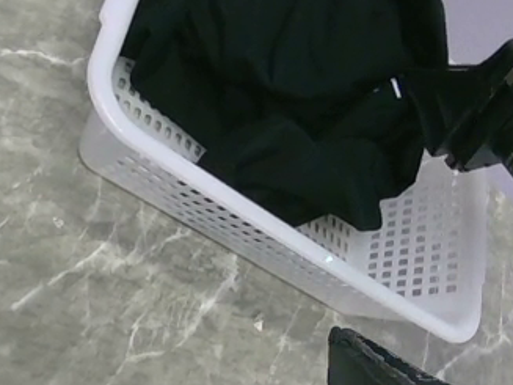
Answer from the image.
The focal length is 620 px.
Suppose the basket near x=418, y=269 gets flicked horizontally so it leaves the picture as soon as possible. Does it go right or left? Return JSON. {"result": "right"}
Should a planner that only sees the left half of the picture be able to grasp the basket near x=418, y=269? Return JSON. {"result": "no"}
